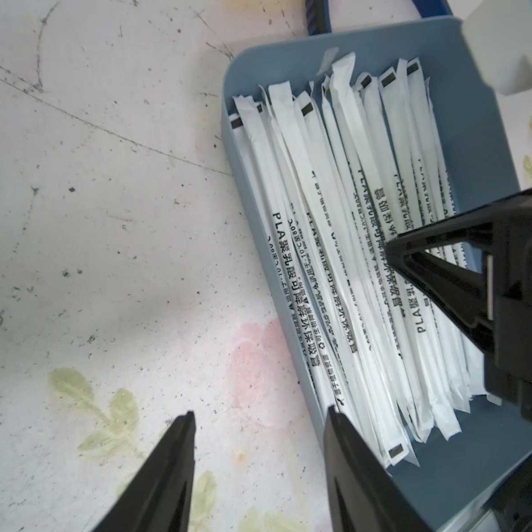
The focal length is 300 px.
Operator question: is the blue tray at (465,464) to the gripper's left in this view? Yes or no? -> no
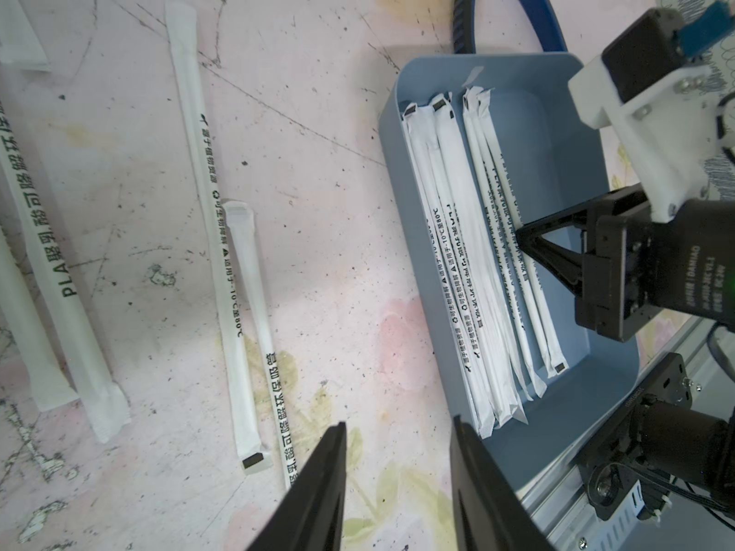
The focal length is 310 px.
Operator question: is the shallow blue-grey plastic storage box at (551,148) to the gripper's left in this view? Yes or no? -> no
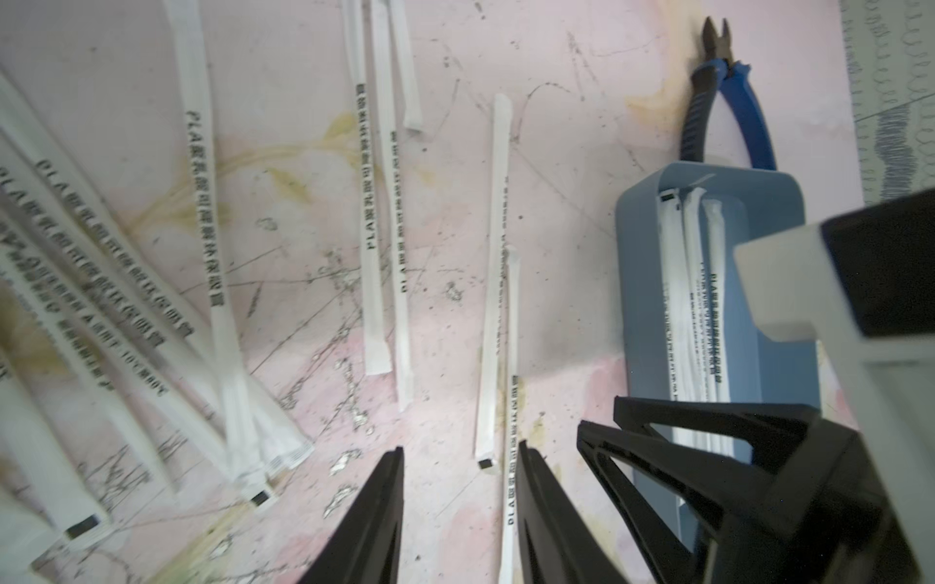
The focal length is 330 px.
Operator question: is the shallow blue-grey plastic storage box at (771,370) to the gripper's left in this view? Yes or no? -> no
